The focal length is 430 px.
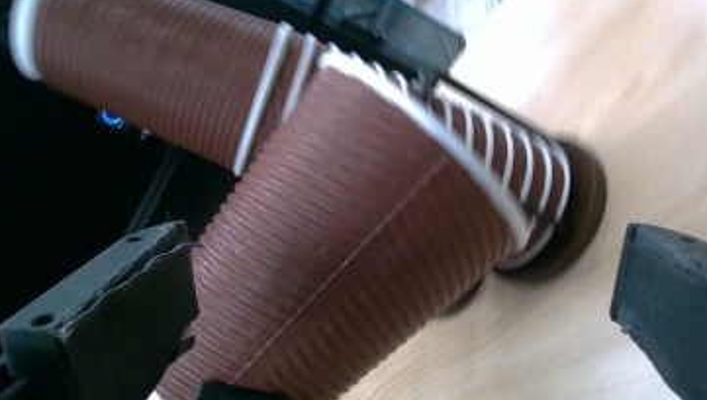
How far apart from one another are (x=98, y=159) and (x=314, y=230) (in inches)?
55.58

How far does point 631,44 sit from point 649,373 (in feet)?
0.68

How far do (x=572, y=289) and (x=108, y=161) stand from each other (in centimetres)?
138.2

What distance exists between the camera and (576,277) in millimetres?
248

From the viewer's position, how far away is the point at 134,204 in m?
1.33

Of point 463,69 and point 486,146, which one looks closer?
point 486,146

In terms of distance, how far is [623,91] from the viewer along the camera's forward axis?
0.27 m

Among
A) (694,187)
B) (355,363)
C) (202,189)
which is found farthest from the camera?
(202,189)

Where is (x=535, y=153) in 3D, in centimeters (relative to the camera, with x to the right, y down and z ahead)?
(11.1, -2.8, 25.5)

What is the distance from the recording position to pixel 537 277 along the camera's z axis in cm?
26.8

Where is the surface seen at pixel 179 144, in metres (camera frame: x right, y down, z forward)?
(-0.091, -0.029, 0.227)

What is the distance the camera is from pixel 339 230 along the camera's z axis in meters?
0.11

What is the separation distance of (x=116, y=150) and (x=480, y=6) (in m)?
1.82

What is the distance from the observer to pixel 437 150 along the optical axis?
4.22 inches

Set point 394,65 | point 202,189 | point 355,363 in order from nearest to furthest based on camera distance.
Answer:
point 355,363, point 202,189, point 394,65

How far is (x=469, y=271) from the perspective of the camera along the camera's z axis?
123mm

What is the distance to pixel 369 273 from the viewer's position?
114mm

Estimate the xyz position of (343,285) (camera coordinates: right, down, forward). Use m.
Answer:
(-0.003, 0.023, 0.115)

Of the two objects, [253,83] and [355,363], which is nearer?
[355,363]

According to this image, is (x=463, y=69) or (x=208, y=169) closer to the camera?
(x=463, y=69)

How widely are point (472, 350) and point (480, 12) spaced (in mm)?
2186

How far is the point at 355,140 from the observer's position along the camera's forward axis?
0.11m

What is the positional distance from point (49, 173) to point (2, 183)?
4.77 inches
